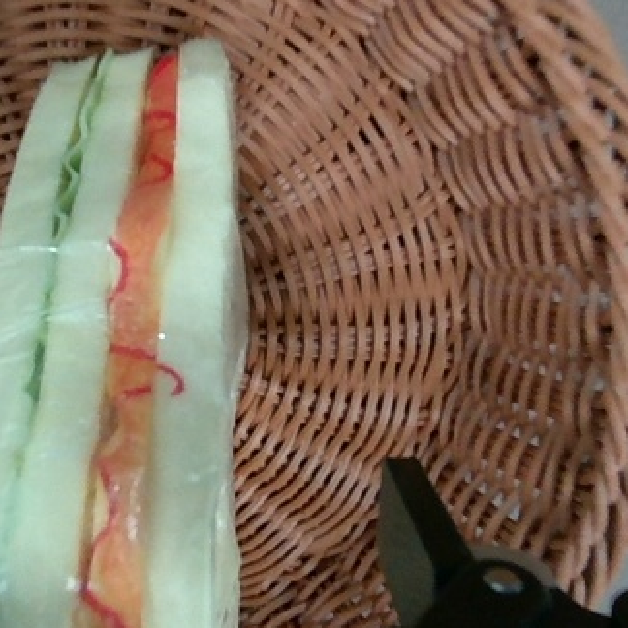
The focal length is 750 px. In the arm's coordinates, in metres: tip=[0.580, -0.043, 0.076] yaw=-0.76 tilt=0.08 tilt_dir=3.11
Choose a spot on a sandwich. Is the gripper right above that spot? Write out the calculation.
Sandwich: at (105, 392)
Spot straight below the gripper: (164, 467)
Offset right in the image: about -0.007 m
Offset up in the image: about 0.028 m
Image right, in the arm's axes = (cos(yaw), sin(yaw)) = (cos(-0.76), sin(-0.76)) = (0.725, -0.689)
Image up, in the arm's axes = (-sin(yaw), cos(yaw)) = (0.689, 0.725)
Move = offset right * image right + offset up * image up = -0.007 * (0.725, -0.689) + 0.028 * (0.689, 0.725) = (0.014, 0.025) m
Goal = tip + move = (0.580, -0.043) + (0.014, 0.025) = (0.594, -0.018) m
Length of the move = sqrt(0.014^2 + 0.025^2) = 0.029 m
Lined up (within 0.02 m)? 0.029 >= 0.02, so no
